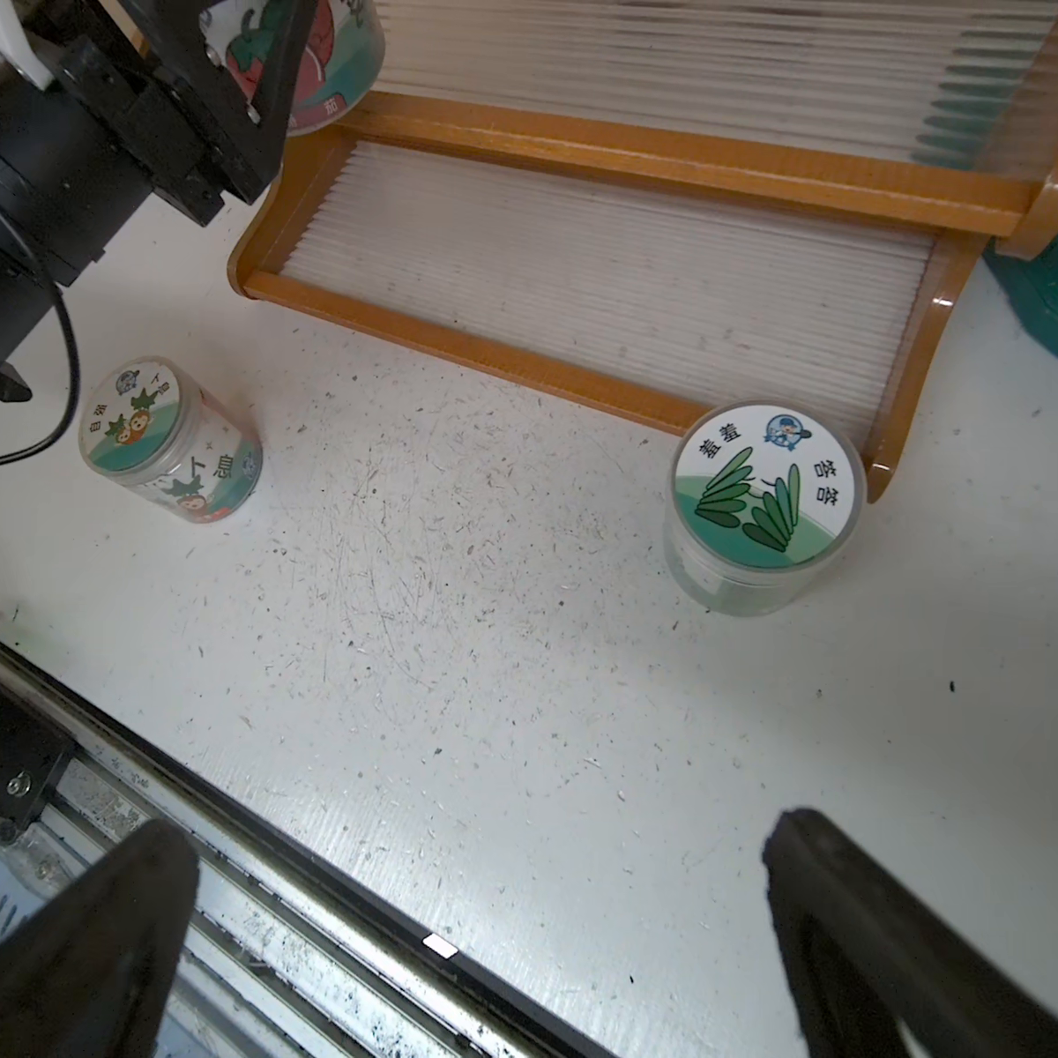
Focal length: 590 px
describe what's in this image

A scuffed white tabletop with a wooden-framed rack with ribbed clear panels, a few round containers with illustrated labels, a black robot gripper at the upper left holding or touching one of them, and a metal rail at the lower left.

Would you mind estimating how wide the item at pixel (160, 432) is in mm? No need to be exact.

78 millimetres or so.

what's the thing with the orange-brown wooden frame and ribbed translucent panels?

a small shelf or rack

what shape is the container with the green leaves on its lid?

It's a short cylinder with a round, flat lid.

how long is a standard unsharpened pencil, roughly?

about 19 cm

